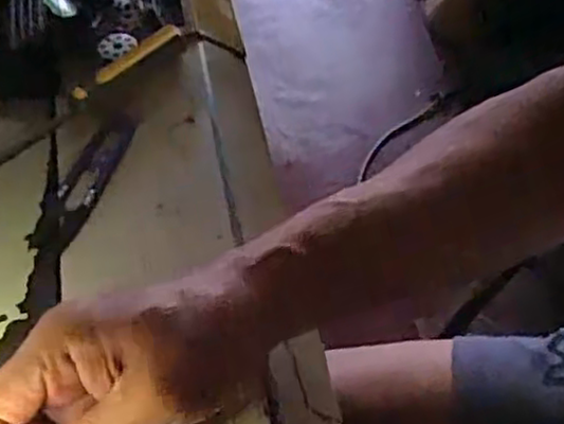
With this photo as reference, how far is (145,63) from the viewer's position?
18.35 inches

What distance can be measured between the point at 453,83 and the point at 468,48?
0.247 ft

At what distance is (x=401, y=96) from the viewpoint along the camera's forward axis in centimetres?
170.5

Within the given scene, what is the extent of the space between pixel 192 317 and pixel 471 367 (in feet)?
1.01

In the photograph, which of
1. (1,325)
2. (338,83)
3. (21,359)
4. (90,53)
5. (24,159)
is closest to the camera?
(21,359)

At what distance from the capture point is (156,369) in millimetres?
276

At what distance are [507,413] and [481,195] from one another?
0.22 meters

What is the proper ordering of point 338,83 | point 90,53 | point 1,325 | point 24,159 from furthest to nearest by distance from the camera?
point 338,83 → point 90,53 → point 24,159 → point 1,325

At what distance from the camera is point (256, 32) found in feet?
5.62

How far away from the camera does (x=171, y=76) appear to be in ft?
1.54

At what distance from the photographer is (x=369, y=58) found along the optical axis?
1725 millimetres

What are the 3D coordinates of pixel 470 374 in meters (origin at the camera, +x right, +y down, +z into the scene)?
(0.132, 0.114, 0.534)

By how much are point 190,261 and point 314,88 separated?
4.170 ft

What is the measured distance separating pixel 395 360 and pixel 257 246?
0.864ft

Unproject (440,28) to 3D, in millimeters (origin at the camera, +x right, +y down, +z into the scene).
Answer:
(323, -374, 1558)

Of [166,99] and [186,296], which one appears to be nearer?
[186,296]

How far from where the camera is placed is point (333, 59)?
1701 millimetres

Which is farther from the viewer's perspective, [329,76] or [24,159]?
[329,76]

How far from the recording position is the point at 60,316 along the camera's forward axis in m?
0.29

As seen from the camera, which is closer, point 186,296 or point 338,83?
point 186,296

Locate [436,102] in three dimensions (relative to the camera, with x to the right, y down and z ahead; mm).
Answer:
(316, -224, 1562)

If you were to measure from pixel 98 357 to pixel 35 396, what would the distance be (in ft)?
0.09

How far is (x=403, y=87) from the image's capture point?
1710mm
